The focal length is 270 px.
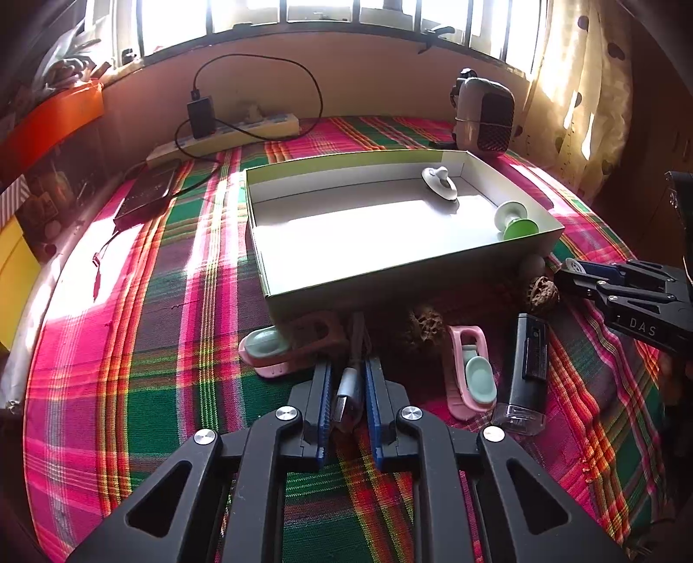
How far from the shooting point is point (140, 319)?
14.1 cm

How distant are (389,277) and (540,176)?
0.435 m

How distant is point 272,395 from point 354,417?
0.042 m

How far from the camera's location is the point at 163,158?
11.83 inches

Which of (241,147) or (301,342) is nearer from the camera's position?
(301,342)

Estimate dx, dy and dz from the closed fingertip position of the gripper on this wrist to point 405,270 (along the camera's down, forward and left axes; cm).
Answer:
(-4.6, 0.0, -2.9)

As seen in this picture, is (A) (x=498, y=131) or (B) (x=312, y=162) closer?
(B) (x=312, y=162)

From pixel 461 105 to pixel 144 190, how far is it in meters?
0.438

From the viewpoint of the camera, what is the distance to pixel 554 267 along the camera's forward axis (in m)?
0.187

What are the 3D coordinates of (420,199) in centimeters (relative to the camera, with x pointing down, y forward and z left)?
(-8.8, 23.2, -6.9)

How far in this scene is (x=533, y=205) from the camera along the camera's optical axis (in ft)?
0.637

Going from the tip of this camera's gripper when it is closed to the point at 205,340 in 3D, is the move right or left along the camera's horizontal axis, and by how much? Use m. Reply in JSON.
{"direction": "left", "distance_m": 0.080}

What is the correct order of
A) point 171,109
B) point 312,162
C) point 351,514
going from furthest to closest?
point 171,109
point 312,162
point 351,514

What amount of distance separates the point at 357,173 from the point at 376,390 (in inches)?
8.21

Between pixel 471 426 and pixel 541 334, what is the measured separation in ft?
0.212

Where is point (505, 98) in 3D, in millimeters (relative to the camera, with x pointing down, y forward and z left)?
(-294, 267, -239)

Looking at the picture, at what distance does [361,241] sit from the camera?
0.189 m

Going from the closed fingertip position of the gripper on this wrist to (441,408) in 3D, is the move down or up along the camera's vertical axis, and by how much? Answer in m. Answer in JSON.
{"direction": "down", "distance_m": 0.021}

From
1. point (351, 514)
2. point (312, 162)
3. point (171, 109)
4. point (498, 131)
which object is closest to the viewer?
point (351, 514)

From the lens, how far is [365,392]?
106 mm

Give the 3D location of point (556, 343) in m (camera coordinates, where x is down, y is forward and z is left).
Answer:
(0.034, 0.138, -0.143)

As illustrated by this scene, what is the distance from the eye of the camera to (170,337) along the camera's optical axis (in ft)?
0.441

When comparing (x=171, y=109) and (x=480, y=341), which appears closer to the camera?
(x=480, y=341)

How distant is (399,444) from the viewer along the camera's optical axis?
6.8cm

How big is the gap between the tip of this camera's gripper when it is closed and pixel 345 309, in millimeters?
27

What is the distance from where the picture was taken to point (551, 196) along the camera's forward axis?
29.5cm

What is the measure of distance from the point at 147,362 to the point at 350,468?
0.416 feet
